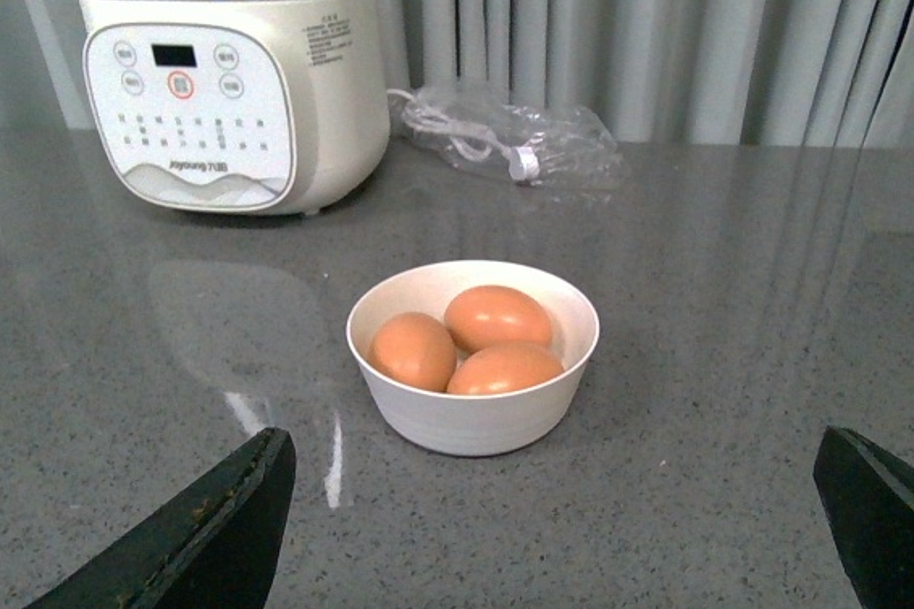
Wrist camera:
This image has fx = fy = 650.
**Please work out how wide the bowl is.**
About 10.8 cm.

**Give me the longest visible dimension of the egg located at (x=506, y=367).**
About 4.8 cm.

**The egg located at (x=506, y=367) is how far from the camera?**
About 27.8 cm.

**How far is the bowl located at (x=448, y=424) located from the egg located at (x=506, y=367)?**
About 3.5 cm.

